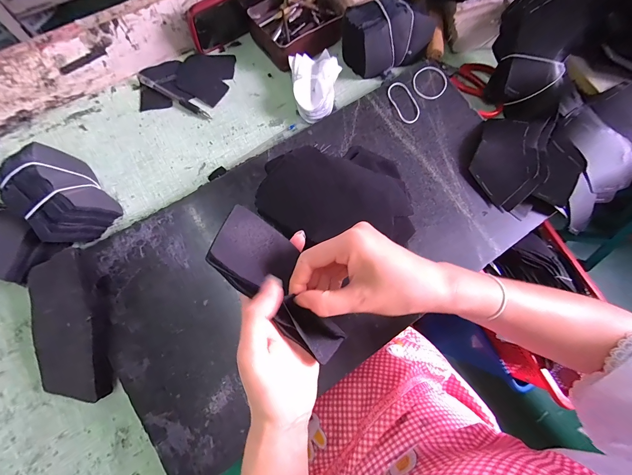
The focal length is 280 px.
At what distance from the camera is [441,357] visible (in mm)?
483

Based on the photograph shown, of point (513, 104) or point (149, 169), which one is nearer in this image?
point (149, 169)

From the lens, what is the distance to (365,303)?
22.2 centimetres

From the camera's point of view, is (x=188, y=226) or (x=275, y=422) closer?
(x=275, y=422)

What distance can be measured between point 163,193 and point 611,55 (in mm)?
736

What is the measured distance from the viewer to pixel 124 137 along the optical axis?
41.8cm

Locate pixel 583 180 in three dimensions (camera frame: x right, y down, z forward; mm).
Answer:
(388, -83, 413)

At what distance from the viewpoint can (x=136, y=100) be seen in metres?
0.434

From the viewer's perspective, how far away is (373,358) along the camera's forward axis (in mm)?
407

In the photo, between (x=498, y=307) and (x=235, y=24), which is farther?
(x=235, y=24)

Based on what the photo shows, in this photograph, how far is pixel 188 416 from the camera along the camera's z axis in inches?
12.26

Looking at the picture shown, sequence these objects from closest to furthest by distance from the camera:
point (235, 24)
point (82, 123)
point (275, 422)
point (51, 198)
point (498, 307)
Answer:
point (275, 422), point (498, 307), point (51, 198), point (82, 123), point (235, 24)

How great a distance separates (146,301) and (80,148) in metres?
0.255

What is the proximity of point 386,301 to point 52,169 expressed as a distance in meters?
0.402

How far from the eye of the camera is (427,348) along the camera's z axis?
48.1cm

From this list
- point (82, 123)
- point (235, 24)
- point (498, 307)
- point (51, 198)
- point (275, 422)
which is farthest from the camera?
point (235, 24)

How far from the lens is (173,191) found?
0.400 m

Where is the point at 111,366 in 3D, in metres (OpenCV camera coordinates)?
(-0.228, 0.143, 0.318)

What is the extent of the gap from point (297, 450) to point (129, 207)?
359 millimetres

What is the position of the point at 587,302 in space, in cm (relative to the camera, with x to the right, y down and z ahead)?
(26.1, 6.2, 27.4)

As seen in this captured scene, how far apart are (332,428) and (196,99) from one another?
0.502 metres

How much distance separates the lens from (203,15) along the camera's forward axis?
44.3 centimetres

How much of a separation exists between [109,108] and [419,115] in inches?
18.43
